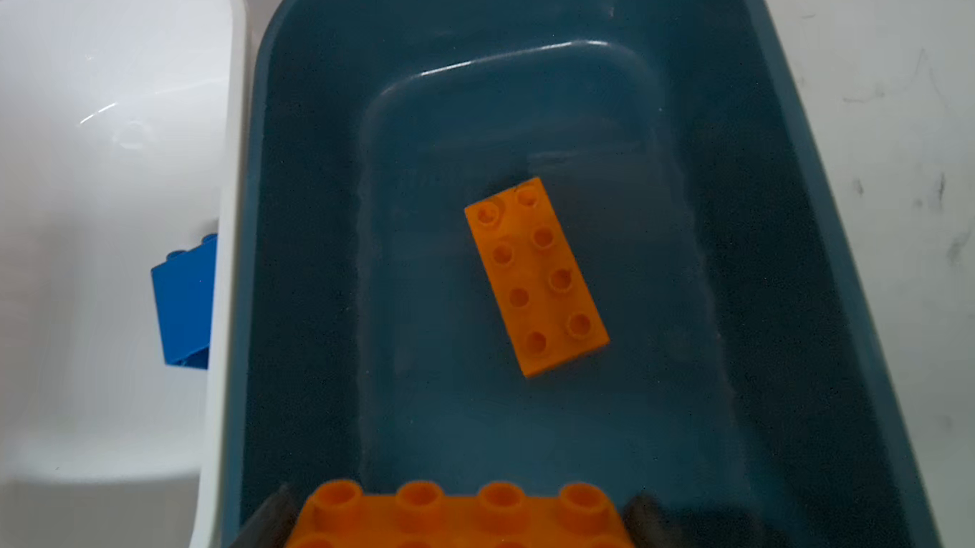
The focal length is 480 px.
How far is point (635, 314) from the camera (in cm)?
18.1
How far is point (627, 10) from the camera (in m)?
0.195
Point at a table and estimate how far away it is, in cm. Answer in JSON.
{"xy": [966, 118], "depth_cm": 18.3}
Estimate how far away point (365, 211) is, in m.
0.213
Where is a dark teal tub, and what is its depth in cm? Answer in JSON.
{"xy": [519, 7], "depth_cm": 20.2}
